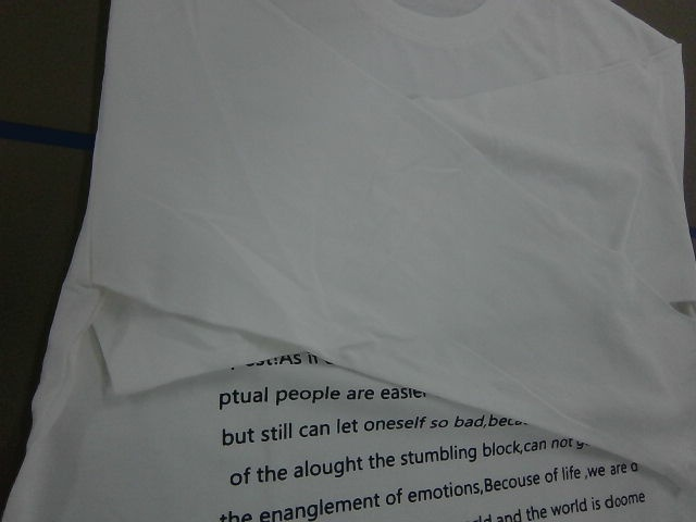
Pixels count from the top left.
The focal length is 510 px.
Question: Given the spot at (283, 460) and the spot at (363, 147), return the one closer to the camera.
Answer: the spot at (283, 460)

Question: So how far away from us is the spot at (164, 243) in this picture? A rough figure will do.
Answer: 0.29 m

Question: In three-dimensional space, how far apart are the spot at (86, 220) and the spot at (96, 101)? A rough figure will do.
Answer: 0.07 m

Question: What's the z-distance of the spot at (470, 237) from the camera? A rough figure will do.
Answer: 0.37 m

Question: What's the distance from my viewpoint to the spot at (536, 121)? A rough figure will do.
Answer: 0.41 m

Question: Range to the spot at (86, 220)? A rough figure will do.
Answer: 0.28 m

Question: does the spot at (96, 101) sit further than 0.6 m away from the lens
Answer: no

